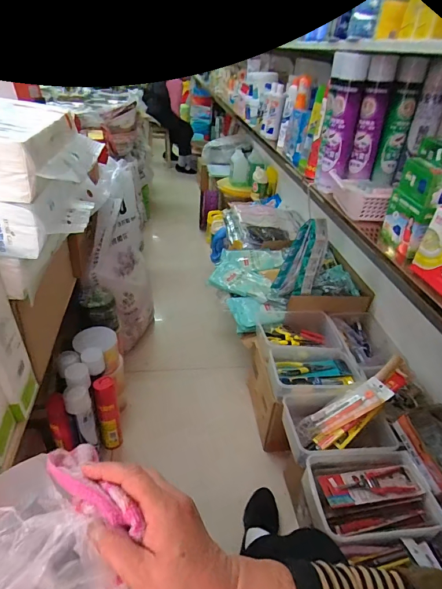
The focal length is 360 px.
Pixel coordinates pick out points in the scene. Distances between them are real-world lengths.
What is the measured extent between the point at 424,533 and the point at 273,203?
73.78 inches

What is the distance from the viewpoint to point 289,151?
1.386 m

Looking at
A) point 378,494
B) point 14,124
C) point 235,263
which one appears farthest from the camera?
point 235,263

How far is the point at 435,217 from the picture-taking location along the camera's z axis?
0.630 metres

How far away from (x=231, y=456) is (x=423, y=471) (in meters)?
0.571

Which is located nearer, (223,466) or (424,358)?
(424,358)

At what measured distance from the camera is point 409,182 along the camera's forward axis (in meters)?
0.731

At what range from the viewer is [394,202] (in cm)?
78.2

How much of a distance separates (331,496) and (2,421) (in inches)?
26.58

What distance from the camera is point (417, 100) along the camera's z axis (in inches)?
37.02

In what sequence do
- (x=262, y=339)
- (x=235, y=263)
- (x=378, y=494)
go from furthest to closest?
(x=235, y=263)
(x=262, y=339)
(x=378, y=494)

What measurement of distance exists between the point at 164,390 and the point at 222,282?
48.2 centimetres

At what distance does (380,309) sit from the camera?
4.115 feet

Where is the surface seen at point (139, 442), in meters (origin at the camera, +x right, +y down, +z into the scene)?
(-0.277, 0.501, 1.227)

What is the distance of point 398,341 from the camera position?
44.95 inches

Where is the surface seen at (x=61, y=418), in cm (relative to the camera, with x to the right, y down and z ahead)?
(-43.1, 33.6, 98.0)

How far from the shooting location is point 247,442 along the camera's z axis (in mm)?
1199

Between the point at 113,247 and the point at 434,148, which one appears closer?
the point at 434,148

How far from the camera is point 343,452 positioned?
2.826ft

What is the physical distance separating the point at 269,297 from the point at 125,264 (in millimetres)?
582

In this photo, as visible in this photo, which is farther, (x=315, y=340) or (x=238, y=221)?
(x=238, y=221)

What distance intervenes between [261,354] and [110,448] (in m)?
0.560

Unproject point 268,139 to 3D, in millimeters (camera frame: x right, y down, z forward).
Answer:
(212, -686, 1605)
